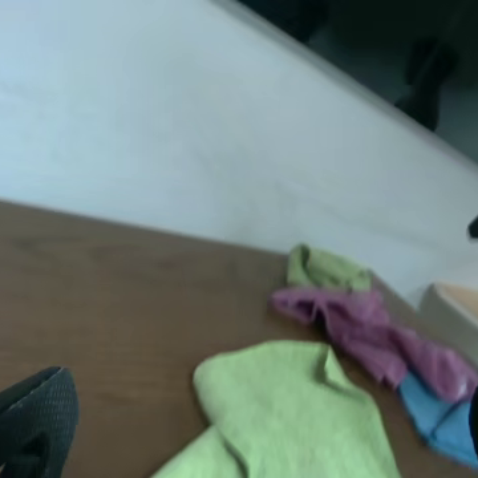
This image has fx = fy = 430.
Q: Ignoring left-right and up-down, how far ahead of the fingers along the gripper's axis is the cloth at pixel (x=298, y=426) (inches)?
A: 10.6 in
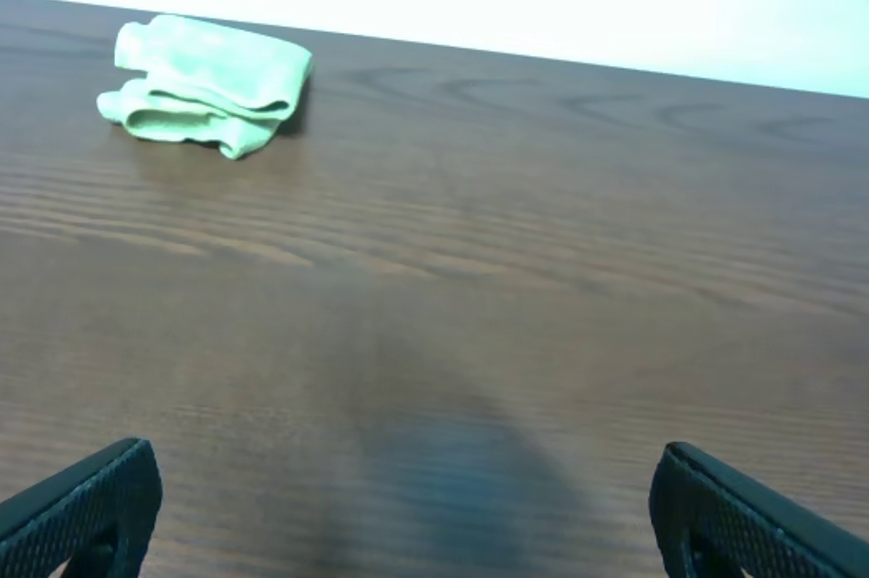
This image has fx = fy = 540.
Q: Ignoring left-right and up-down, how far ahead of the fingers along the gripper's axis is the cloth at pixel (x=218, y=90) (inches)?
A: 12.7 in
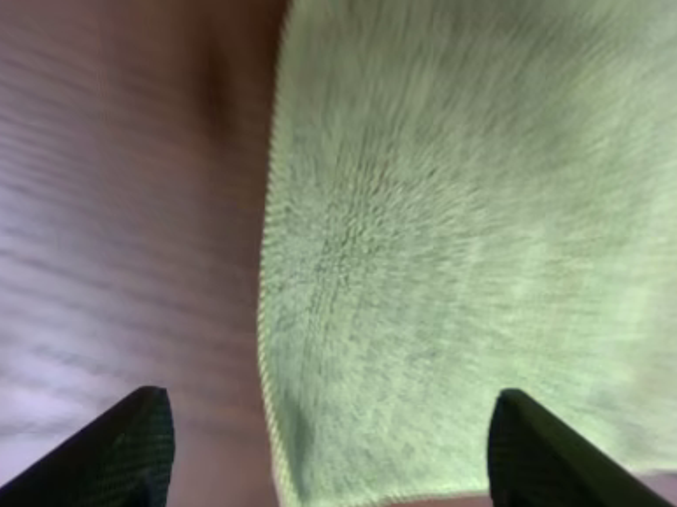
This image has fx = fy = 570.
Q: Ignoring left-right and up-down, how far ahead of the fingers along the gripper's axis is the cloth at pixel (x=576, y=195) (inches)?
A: 3.9 in
